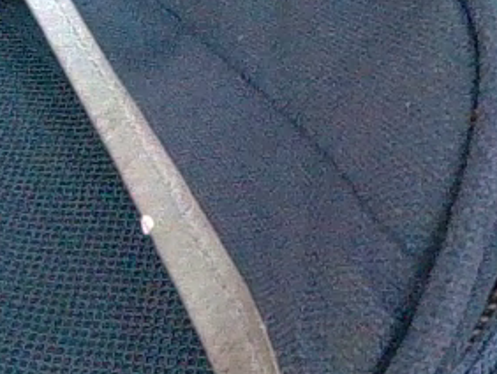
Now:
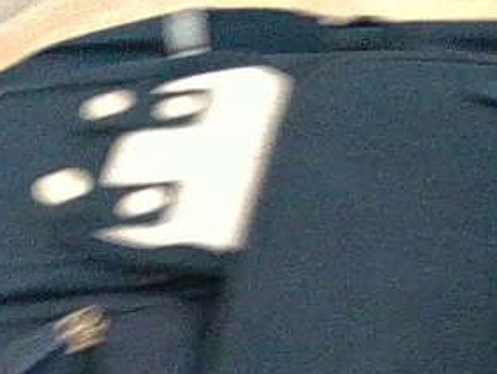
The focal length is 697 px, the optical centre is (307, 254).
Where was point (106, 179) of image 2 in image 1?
out of view
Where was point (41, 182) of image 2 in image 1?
out of view
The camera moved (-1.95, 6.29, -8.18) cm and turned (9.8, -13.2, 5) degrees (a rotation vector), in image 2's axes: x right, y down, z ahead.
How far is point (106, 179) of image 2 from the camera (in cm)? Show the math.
Same point in image 1: out of view, so can't triangulate
Depth ≈ 28.7 cm
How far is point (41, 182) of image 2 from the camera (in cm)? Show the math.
Same point in image 1: out of view, so can't triangulate
Depth ≈ 29.4 cm
